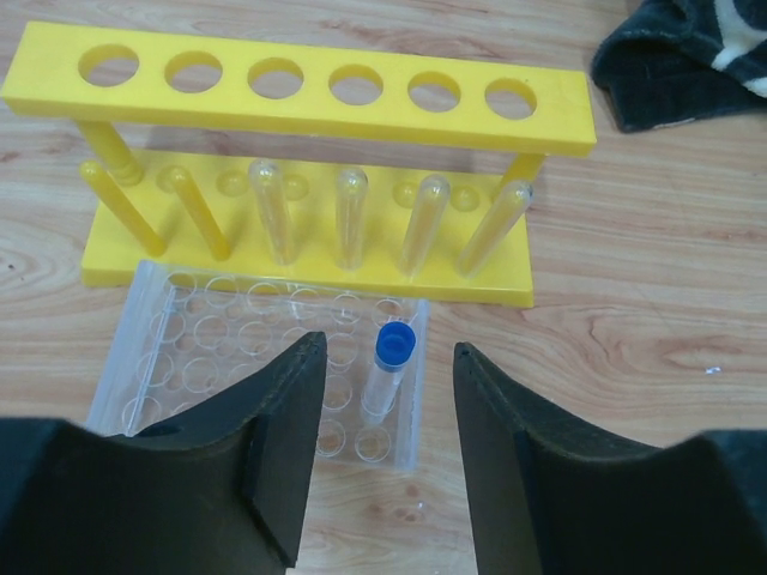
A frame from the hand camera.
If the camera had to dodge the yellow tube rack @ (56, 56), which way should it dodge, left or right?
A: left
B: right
B

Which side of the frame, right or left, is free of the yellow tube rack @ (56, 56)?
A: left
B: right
B

